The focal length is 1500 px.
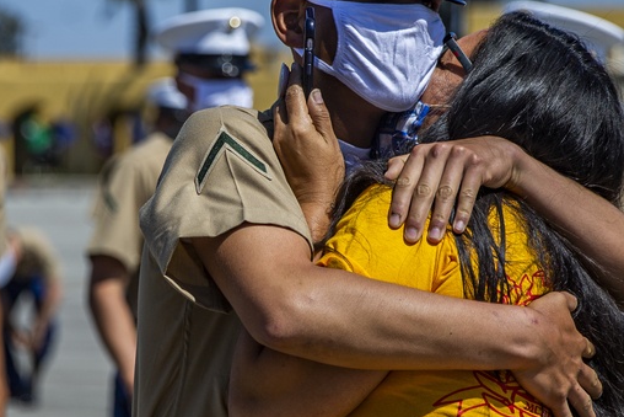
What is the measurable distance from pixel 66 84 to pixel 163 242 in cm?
5142

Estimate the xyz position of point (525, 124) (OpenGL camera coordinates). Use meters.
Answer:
(0.33, 0.13, -2.29)

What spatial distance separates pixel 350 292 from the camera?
2.01 m

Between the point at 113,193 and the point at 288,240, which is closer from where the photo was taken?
the point at 288,240

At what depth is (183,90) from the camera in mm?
5669

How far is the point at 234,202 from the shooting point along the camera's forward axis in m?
2.12

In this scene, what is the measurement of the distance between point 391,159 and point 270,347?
0.38 m

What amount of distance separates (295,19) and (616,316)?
690mm

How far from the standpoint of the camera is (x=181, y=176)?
2197 mm

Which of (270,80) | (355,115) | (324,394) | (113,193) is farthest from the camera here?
(270,80)

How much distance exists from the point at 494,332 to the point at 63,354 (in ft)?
41.0

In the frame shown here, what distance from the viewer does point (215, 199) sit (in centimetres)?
214

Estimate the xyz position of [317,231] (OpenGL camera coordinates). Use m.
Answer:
(0.01, -0.03, -2.21)

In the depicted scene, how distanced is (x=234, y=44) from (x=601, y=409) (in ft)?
11.7

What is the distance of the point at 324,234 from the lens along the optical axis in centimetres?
221

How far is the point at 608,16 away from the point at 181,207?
4549cm

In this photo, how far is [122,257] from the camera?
5.23m

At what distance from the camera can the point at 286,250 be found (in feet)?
6.82

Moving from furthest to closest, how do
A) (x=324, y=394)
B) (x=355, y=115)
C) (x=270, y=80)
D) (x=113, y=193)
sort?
(x=270, y=80) > (x=113, y=193) > (x=355, y=115) > (x=324, y=394)

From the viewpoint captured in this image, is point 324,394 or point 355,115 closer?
point 324,394

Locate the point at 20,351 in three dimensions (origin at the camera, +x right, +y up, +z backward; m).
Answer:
(-2.59, -1.26, -13.25)

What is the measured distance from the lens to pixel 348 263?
2.07 meters
